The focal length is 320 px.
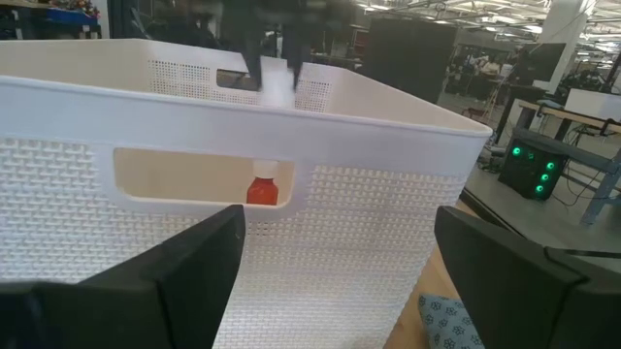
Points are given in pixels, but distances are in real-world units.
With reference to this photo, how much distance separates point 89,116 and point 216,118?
48 mm

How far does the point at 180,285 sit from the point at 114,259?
0.102m

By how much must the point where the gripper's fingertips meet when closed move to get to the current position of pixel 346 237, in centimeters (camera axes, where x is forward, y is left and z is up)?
(5.9, -0.9, -1.5)

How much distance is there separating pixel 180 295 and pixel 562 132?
378.0cm

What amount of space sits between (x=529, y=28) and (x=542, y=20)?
0.474ft

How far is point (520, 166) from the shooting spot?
9.256 feet

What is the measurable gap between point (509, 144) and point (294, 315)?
3.361 m

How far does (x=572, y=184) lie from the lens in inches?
108.87

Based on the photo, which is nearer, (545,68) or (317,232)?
(317,232)

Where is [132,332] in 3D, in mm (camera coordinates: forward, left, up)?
(55, 32, -28)

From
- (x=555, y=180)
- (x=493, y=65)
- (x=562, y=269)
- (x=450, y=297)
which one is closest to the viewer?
(x=562, y=269)

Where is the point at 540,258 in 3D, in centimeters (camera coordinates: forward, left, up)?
(6.7, -5.0, -1.8)

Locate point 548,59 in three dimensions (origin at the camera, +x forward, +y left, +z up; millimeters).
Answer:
(3318, -2537, 1224)

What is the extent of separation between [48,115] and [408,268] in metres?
0.192

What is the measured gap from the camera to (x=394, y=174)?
0.505 ft

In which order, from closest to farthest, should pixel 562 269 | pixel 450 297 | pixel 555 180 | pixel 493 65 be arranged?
pixel 562 269 → pixel 450 297 → pixel 555 180 → pixel 493 65

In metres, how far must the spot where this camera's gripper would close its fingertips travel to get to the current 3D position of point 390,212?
0.064

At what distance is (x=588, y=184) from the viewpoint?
260.2 centimetres

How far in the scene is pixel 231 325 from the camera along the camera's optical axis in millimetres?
187

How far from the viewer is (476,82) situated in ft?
13.200

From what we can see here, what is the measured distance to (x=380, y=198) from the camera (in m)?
0.159

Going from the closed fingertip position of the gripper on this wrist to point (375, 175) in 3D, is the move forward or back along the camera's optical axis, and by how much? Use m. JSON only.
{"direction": "forward", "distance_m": 0.042}

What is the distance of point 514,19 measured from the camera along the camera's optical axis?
3818mm

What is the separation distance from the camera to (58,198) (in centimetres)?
13.1

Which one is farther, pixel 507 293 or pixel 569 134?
pixel 569 134

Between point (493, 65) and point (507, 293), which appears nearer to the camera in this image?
point (507, 293)

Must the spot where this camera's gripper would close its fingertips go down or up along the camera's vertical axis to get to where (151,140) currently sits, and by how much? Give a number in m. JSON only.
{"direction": "up", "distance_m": 0.032}
